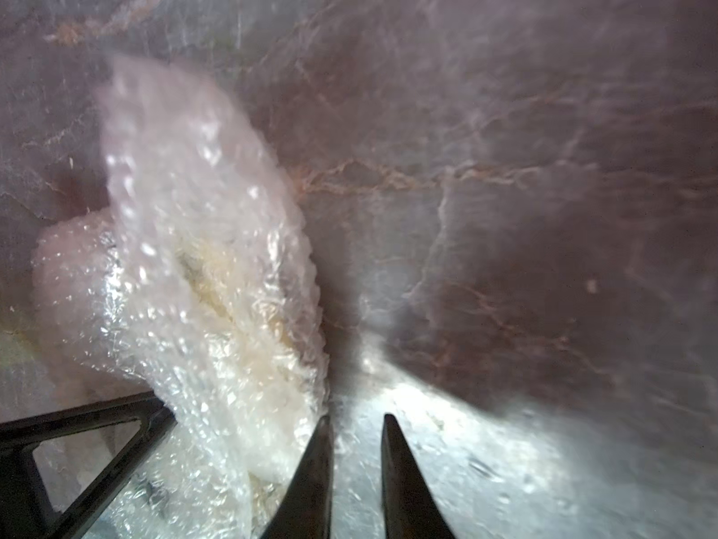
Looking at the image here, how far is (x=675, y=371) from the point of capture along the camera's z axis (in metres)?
0.087

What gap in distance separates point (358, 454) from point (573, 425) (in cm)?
8.0

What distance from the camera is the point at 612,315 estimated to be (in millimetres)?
91

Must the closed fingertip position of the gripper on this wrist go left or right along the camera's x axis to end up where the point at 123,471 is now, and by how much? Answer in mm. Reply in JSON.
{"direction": "left", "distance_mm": 106}

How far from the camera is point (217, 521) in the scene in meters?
0.157

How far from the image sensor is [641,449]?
0.304 feet

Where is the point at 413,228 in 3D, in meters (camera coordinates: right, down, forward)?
(0.019, -0.014, 0.108)

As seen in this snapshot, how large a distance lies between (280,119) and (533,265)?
10.7 centimetres

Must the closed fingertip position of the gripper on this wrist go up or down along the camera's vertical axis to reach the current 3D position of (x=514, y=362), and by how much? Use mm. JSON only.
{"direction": "up", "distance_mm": 21}

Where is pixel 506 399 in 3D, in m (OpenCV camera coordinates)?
(0.050, 0.041, 0.105)

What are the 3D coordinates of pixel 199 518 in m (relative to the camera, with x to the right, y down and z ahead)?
(-0.086, 0.125, 0.162)

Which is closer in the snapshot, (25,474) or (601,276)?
(601,276)

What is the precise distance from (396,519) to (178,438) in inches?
5.61

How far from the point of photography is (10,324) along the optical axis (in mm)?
240

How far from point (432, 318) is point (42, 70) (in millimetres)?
263

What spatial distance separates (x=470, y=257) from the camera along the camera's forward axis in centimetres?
10.3

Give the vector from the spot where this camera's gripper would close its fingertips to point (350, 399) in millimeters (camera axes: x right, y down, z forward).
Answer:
(-2, 1, 32)

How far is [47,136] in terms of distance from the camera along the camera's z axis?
0.606ft

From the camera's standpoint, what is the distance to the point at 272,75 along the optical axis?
0.396 feet

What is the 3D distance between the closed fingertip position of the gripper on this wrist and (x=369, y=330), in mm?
37

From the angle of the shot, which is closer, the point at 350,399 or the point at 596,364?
the point at 596,364

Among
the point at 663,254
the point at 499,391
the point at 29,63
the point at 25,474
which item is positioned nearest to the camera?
the point at 663,254

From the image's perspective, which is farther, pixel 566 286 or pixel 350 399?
pixel 350 399

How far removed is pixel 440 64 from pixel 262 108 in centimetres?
7.2

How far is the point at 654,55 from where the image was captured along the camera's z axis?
3.13 inches

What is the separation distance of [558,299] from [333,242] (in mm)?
79

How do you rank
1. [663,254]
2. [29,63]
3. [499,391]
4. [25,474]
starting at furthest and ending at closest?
[29,63], [25,474], [499,391], [663,254]
